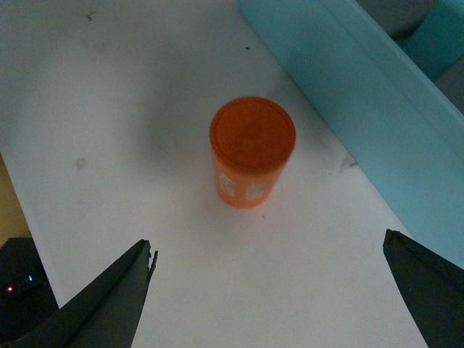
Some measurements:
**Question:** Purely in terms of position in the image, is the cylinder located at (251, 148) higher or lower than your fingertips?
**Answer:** higher

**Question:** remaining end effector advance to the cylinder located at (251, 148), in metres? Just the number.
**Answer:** 0.06

